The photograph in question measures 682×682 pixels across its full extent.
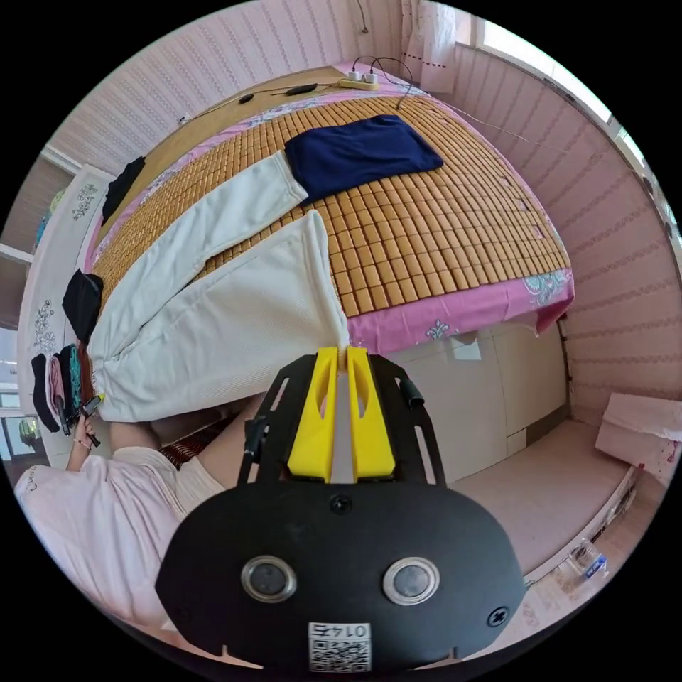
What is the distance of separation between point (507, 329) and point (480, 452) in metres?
0.56

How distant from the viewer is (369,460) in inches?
2.37

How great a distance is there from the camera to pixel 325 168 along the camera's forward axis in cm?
29.0

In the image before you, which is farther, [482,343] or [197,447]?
[482,343]

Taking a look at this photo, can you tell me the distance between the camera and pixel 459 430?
714 mm

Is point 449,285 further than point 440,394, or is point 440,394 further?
point 440,394

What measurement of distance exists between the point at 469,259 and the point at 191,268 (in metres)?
0.54

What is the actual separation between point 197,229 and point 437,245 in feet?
1.66

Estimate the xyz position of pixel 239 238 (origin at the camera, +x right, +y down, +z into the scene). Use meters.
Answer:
(-0.199, -0.210, 0.320)

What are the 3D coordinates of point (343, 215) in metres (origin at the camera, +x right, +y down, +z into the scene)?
(0.001, -0.233, 0.307)

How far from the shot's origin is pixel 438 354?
0.74 metres

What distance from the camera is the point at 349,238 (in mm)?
300

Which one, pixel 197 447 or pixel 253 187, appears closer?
pixel 253 187

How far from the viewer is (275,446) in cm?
6.4

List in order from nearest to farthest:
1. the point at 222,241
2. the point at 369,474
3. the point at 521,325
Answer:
the point at 369,474, the point at 222,241, the point at 521,325

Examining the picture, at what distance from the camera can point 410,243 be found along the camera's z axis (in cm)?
28.8

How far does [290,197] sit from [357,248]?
17.4cm

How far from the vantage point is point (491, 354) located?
2.328ft

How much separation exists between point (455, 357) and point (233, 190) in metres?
0.90

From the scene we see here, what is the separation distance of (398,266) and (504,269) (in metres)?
0.20

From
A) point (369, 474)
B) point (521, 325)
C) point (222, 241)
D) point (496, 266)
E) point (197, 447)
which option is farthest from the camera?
point (521, 325)

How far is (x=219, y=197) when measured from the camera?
33.7 cm

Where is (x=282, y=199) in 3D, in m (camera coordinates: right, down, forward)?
(-0.117, -0.286, 0.311)
